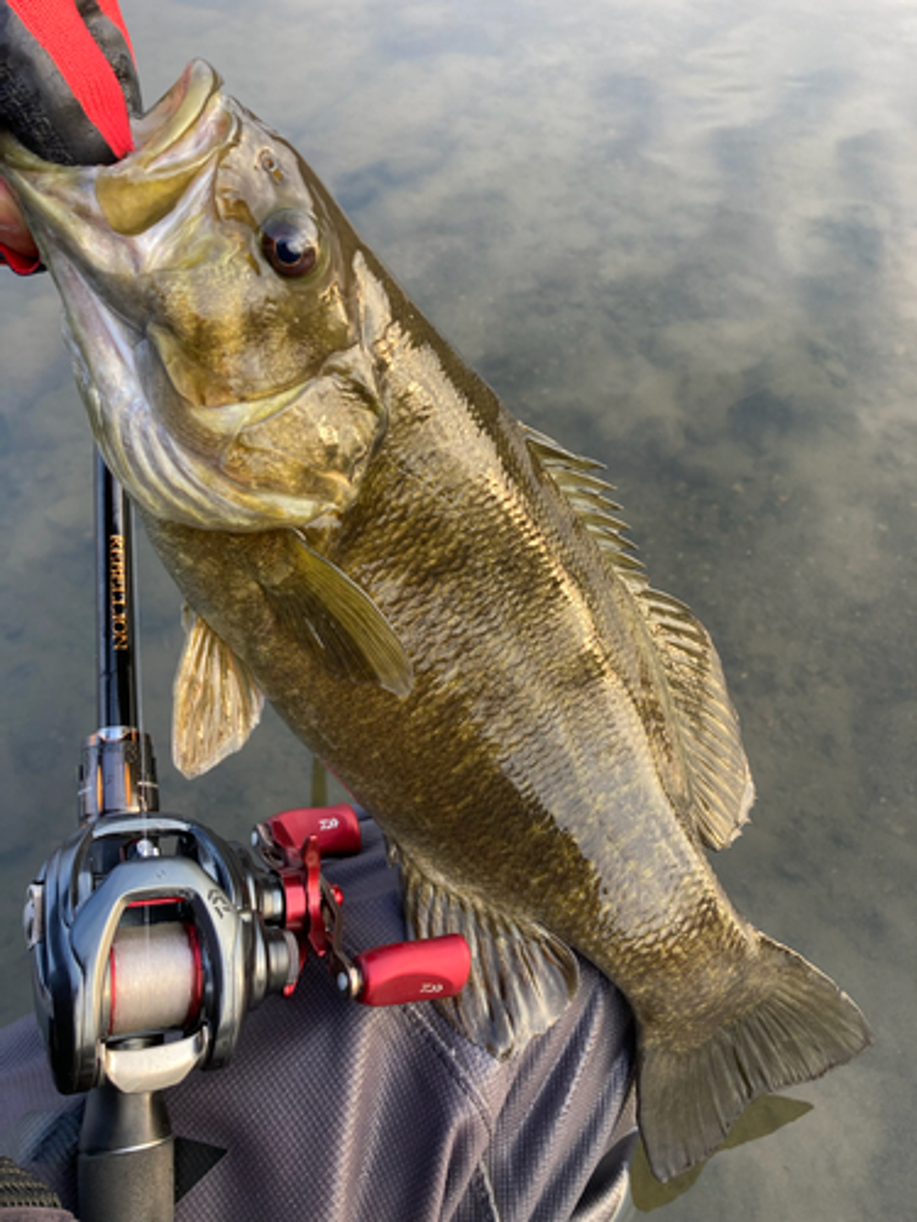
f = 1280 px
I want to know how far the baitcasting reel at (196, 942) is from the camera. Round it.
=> The camera is 29 cm from the baitcasting reel at (196, 942).
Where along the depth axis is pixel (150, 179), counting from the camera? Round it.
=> It's about 30 cm away.
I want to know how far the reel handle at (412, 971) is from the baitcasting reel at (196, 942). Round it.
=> The distance is about 7 cm.
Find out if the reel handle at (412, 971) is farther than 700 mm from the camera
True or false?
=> False
